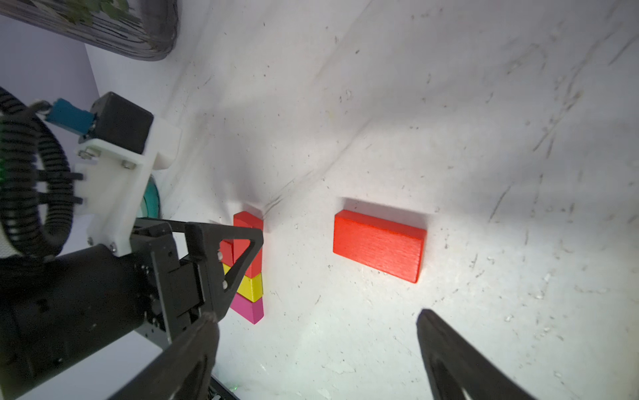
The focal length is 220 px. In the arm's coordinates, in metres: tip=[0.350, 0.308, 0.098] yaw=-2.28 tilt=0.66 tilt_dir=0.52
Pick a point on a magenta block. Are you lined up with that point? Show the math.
Magenta block: at (251, 310)
Going straight down, the gripper lands at: (376, 257)
Error right in the image ≈ -0.137 m
Error up in the image ≈ -0.107 m
Image right, in the arm's axes = (cos(yaw), sin(yaw)) = (cos(-2.28), sin(-2.28)) = (-0.651, -0.759)
Image up, in the arm's axes = (-sin(yaw), cos(yaw)) = (0.759, -0.651)
Move = error right * image right + error up * image up = -0.137 * (-0.651, -0.759) + (-0.107) * (0.759, -0.651) = (0.008, 0.174) m
Target = tip + move = (0.350, 0.308) + (0.008, 0.174) = (0.358, 0.482) m
Length of the move = sqrt(0.008^2 + 0.174^2) = 0.174 m
Lined up (within 0.02 m)? 0.174 >= 0.02, so no
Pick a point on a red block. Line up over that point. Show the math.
Red block: at (380, 243)
Going straight down, the gripper lands at: (376, 257)
Error right in the image ≈ 0.002 m
Error up in the image ≈ 0.010 m
Image right, in the arm's axes = (cos(yaw), sin(yaw)) = (cos(-2.28), sin(-2.28)) = (-0.651, -0.759)
Image up, in the arm's axes = (-sin(yaw), cos(yaw)) = (0.759, -0.651)
Move = error right * image right + error up * image up = 0.002 * (-0.651, -0.759) + 0.010 * (0.759, -0.651) = (0.006, -0.008) m
Target = tip + move = (0.350, 0.308) + (0.006, -0.008) = (0.356, 0.300) m
Length of the move = sqrt(0.006^2 + (-0.008)^2) = 0.010 m
Lined up before the move (within 0.02 m)? 0.010 < 0.02, so yes
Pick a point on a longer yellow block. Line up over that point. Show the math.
Longer yellow block: at (249, 289)
Going straight down, the gripper lands at: (376, 257)
Error right in the image ≈ -0.138 m
Error up in the image ≈ -0.082 m
Image right, in the arm's axes = (cos(yaw), sin(yaw)) = (cos(-2.28), sin(-2.28)) = (-0.651, -0.759)
Image up, in the arm's axes = (-sin(yaw), cos(yaw)) = (0.759, -0.651)
Move = error right * image right + error up * image up = -0.138 * (-0.651, -0.759) + (-0.082) * (0.759, -0.651) = (0.028, 0.158) m
Target = tip + move = (0.350, 0.308) + (0.028, 0.158) = (0.378, 0.466) m
Length of the move = sqrt(0.028^2 + 0.158^2) = 0.160 m
Lined up before the move (within 0.02 m)? 0.160 >= 0.02, so no
